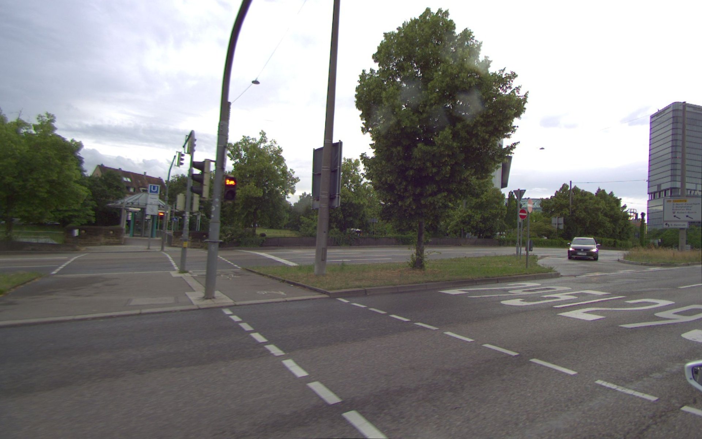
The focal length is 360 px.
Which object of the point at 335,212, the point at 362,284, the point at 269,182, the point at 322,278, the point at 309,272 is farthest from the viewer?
the point at 335,212

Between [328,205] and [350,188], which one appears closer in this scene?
[328,205]

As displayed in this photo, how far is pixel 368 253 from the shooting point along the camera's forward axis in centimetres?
2342

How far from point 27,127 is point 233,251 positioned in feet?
53.8

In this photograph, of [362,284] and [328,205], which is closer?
[362,284]

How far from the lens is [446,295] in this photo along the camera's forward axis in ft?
28.9

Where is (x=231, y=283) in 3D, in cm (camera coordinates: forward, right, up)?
(1054, -357, -173)

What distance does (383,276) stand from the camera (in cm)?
1165

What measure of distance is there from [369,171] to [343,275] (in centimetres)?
433

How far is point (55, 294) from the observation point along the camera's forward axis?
836 centimetres

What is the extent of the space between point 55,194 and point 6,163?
10.8 ft

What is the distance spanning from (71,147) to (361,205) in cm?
2248

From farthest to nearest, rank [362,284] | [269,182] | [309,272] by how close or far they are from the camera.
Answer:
1. [269,182]
2. [309,272]
3. [362,284]

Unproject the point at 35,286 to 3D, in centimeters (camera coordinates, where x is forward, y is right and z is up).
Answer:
(962, -851, -167)

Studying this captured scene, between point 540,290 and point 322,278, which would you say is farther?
point 322,278

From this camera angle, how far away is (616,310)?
23.3ft

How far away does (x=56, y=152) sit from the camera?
76.0 ft

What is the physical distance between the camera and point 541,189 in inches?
587

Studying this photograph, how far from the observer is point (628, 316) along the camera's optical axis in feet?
21.7

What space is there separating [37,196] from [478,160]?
27928 millimetres

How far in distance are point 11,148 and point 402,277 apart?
24.3 meters

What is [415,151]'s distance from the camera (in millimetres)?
11614

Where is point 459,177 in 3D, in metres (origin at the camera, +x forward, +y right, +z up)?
(12.14, 3.58, 1.45)
